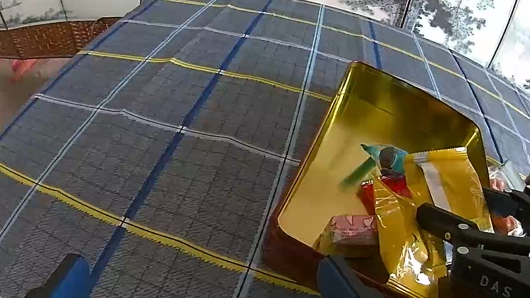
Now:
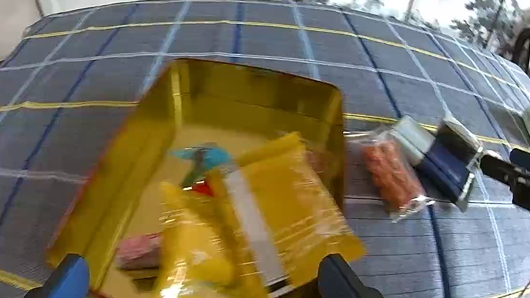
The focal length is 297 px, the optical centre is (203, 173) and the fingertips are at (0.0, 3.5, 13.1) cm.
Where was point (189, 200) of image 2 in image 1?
[392, 189]
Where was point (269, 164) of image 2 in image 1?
[447, 167]
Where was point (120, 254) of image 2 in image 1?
[337, 230]
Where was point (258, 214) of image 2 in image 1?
[447, 208]
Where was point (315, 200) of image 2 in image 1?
[481, 205]
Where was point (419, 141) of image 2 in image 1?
[517, 185]
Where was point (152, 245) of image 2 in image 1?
[365, 225]
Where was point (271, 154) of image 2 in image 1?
[444, 160]
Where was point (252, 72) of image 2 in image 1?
[416, 92]
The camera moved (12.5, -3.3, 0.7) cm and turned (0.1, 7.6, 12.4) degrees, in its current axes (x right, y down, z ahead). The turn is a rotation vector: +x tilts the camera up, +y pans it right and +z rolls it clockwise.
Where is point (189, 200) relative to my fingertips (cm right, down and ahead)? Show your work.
In image 1: (392, 189)
Lens distortion: too large to triangulate
Depth ≈ 20.0 cm
Right of the camera = (x - centre x) · depth / focal length = (189 - 203) · 20.0 / 297 = -0.9 cm
Down from the camera = (y - centre y) · depth / focal length = (200 - 173) · 20.0 / 297 = 1.8 cm
Offset = (right, down, depth) - fingertips = (-0.9, 1.8, 20.0) - (0.0, 3.5, 13.1) = (-0.9, -1.7, 6.9) cm
Between the fingers? no
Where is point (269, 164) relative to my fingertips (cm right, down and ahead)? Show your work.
In image 1: (447, 167)
Lens distortion: too large to triangulate
Depth ≈ 19.3 cm
Right of the camera = (x - centre x) · depth / focal length = (269 - 203) · 19.3 / 297 = 4.3 cm
Down from the camera = (y - centre y) · depth / focal length = (164 - 173) · 19.3 / 297 = -0.6 cm
Offset = (right, down, depth) - fingertips = (4.3, -0.6, 19.3) - (0.0, 3.5, 13.1) = (4.3, -4.1, 6.2) cm
Between the fingers? no
